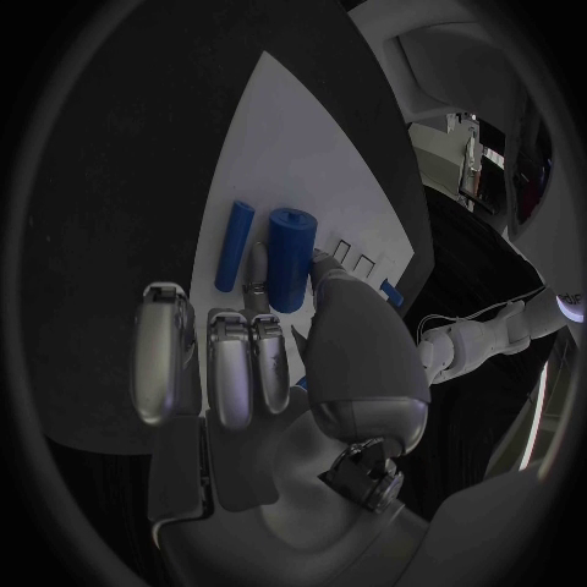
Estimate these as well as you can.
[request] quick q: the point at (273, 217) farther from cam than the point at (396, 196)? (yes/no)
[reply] No.
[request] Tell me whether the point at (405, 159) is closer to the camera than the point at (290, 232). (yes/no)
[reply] No.
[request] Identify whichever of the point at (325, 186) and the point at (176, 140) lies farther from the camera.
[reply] It would be the point at (325, 186).
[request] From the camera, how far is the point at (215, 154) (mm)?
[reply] I'd estimate 79 mm.
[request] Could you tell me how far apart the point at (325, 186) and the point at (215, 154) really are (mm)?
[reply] About 87 mm apart.
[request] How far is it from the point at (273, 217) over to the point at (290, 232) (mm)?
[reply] It comes to 16 mm.
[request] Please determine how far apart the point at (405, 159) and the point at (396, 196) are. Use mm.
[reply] Approximately 42 mm.
